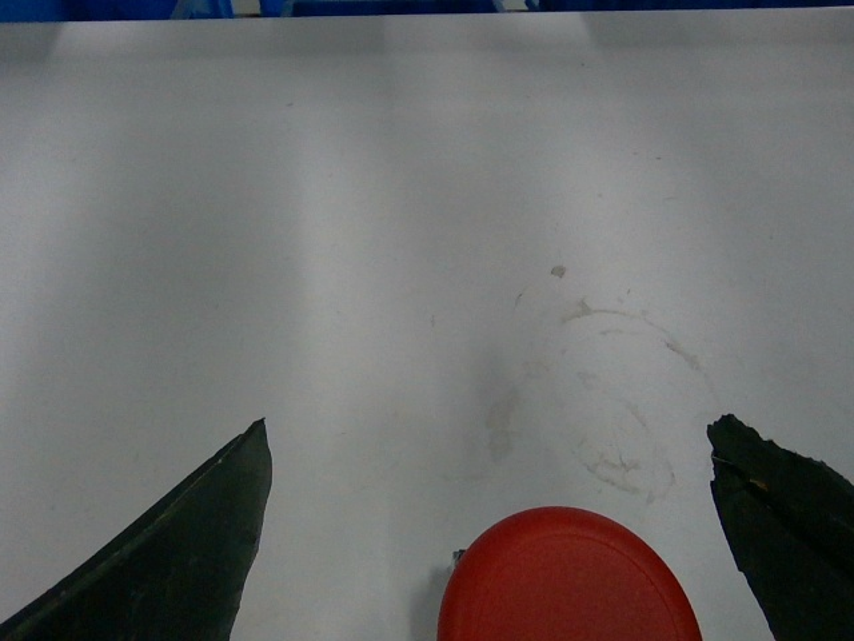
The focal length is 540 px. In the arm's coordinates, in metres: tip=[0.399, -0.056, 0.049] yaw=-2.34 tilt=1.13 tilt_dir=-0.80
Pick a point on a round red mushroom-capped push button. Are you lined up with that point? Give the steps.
Round red mushroom-capped push button: pixel (571, 582)
Where the gripper would land if lowered straight down: (462, 536)
Offset right in the image ≈ 0.011 m
Offset up in the image ≈ -0.024 m
Image right, in the arm's axes = (cos(yaw), sin(yaw)) = (cos(-2.34), sin(-2.34)) = (-0.696, -0.718)
Image up, in the arm's axes = (-sin(yaw), cos(yaw)) = (0.718, -0.696)
Move = offset right × image right + offset up × image up = 0.011 × (-0.696, -0.718) + (-0.024) × (0.718, -0.696) = (-0.025, 0.009) m
Target = tip + move = (0.399, -0.056) + (-0.025, 0.009) = (0.374, -0.047) m
Length of the move = √((-0.025)² + 0.009²) = 0.027 m
Lined up (within 0.02 m)? 0.027 ≥ 0.02, so no
